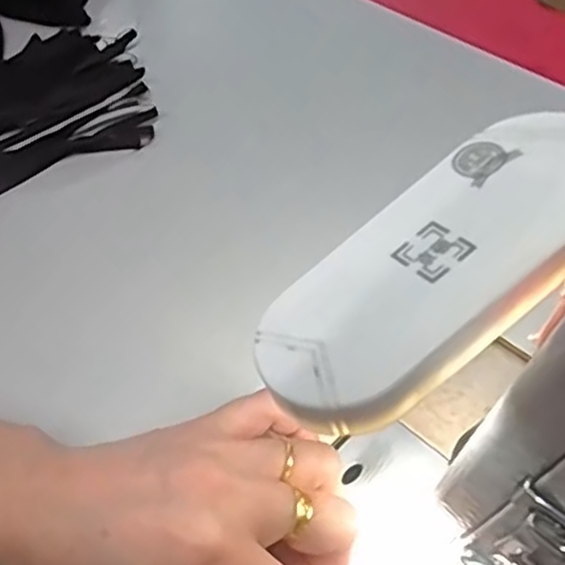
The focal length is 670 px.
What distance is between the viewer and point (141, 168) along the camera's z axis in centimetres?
38.3

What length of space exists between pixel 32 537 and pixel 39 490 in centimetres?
1.7

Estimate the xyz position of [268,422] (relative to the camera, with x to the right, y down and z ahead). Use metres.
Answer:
(-0.006, 0.054, 0.257)

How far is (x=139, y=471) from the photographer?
0.223 meters

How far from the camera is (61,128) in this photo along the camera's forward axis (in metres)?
0.388

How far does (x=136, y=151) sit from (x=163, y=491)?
0.226 m

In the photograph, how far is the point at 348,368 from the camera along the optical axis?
0.395ft

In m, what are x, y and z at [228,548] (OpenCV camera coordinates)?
(-0.017, 0.083, 0.202)

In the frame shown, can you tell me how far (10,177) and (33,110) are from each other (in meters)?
0.059

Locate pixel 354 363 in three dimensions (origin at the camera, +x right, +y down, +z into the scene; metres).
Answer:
(0.012, 0.015, 0.121)

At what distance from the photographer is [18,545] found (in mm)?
211

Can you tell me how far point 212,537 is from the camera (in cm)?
20.0

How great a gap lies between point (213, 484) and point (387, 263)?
11.4 cm

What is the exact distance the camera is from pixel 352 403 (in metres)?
0.117

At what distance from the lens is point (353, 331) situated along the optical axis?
12.5 centimetres

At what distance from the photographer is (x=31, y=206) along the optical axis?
35.9 cm
